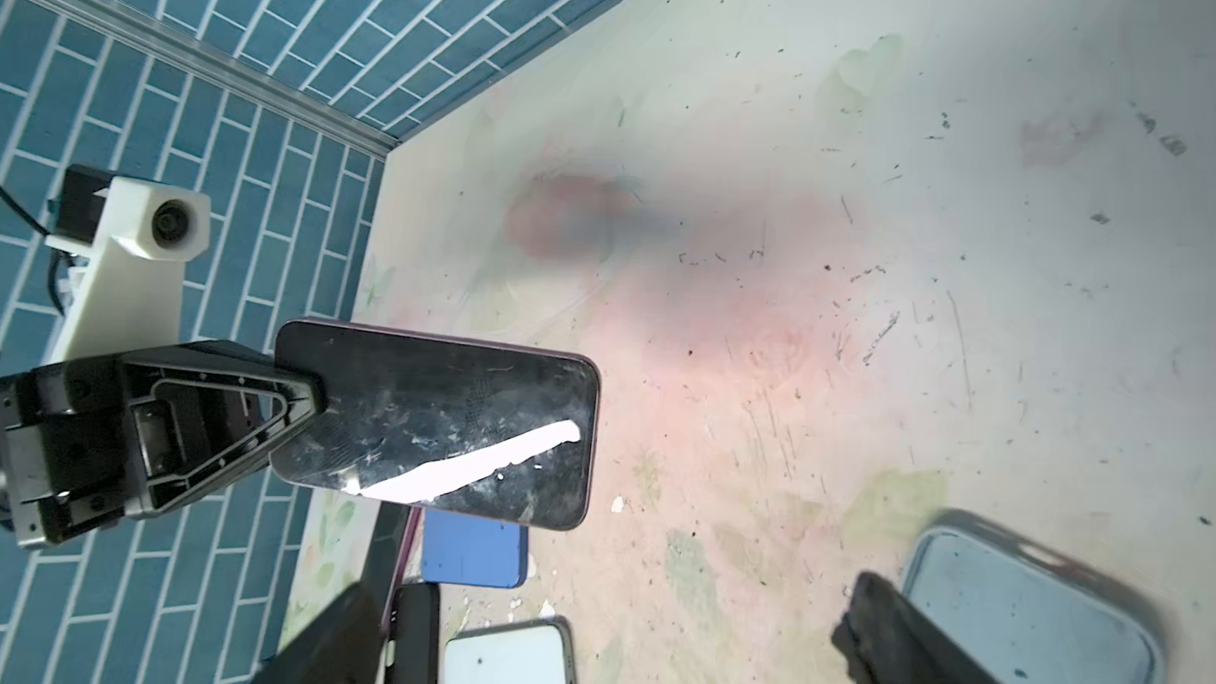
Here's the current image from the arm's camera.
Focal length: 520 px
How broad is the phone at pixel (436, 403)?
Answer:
6.5 cm.
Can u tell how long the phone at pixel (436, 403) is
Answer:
11.3 cm.
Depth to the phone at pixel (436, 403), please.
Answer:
21.0 cm.
